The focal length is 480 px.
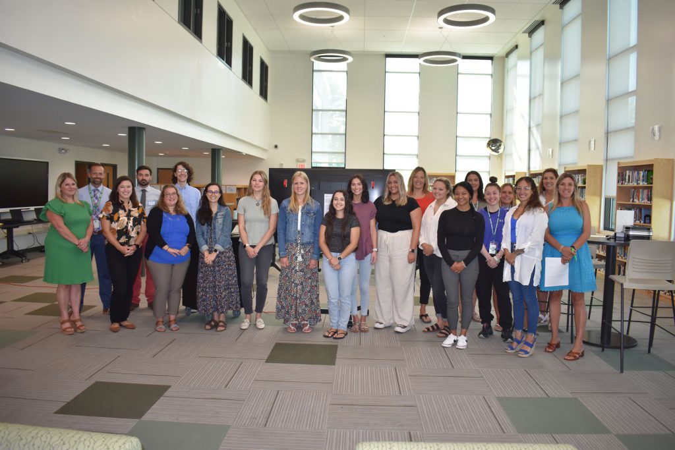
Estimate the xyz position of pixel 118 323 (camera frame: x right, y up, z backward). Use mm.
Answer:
(-2137, -958, -4660)

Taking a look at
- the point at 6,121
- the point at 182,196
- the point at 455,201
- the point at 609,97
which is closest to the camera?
the point at 455,201

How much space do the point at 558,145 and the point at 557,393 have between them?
912 centimetres

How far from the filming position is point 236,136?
1172 centimetres

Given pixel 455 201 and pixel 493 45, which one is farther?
pixel 493 45

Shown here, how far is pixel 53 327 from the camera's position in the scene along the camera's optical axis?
469 cm

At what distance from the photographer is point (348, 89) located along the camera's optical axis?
51.2ft

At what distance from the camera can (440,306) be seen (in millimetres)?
4711

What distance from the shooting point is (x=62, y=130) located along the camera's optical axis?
8359 millimetres

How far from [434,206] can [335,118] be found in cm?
1167

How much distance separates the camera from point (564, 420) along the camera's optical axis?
9.59 ft

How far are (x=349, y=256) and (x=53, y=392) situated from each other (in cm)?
252

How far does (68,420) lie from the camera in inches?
111

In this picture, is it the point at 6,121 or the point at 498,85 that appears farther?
the point at 498,85

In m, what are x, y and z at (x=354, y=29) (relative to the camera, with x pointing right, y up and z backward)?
(0.48, 5.40, -13.23)

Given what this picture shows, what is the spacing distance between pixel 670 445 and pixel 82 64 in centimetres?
594

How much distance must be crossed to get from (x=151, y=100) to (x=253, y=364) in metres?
4.57

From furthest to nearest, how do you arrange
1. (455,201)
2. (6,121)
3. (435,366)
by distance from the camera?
(6,121) > (455,201) > (435,366)

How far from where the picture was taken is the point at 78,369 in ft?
11.9

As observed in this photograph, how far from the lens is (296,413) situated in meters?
2.97

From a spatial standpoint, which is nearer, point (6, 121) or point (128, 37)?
point (128, 37)

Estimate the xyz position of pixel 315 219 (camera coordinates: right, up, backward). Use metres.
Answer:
(-0.21, 0.06, -4.57)

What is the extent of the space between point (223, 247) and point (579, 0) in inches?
377
